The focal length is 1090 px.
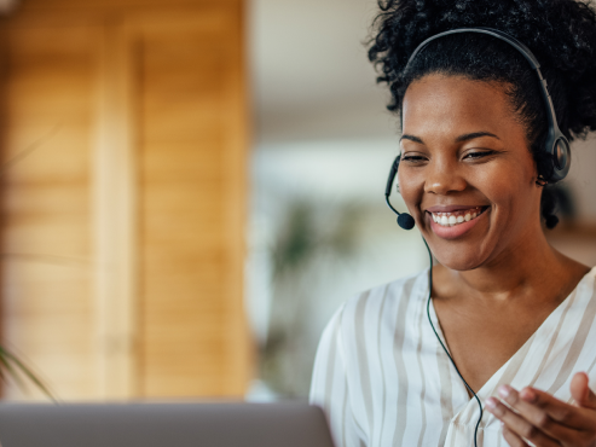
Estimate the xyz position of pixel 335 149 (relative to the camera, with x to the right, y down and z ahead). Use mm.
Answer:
(269, -529, 7818)

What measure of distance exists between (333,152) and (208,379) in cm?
362

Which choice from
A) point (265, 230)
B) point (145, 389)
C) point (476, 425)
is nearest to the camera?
point (476, 425)

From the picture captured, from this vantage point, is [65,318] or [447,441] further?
[65,318]

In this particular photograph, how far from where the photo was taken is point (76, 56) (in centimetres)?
468

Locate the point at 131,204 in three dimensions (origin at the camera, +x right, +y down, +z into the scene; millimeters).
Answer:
(-678, -75, 4521)

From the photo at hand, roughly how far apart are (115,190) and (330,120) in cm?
326

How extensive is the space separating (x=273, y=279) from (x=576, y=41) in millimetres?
6042

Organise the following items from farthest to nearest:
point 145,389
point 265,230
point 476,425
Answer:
point 265,230 → point 145,389 → point 476,425

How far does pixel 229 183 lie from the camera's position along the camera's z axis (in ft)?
14.7

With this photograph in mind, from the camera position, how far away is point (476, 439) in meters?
1.33

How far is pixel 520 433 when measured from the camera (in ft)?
2.95

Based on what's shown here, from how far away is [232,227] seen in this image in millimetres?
4444

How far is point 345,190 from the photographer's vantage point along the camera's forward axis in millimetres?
7804

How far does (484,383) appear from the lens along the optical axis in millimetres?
1377

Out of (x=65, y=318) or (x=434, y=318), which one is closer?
(x=434, y=318)

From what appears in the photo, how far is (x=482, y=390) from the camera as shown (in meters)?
1.36

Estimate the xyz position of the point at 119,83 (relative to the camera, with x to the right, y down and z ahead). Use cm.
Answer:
(-74, -57, 461)

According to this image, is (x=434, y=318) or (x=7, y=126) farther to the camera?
(x=7, y=126)

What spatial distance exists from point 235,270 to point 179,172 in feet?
1.54

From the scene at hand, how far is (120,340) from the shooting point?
14.7 feet

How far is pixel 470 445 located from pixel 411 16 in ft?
1.97

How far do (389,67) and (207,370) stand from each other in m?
3.01
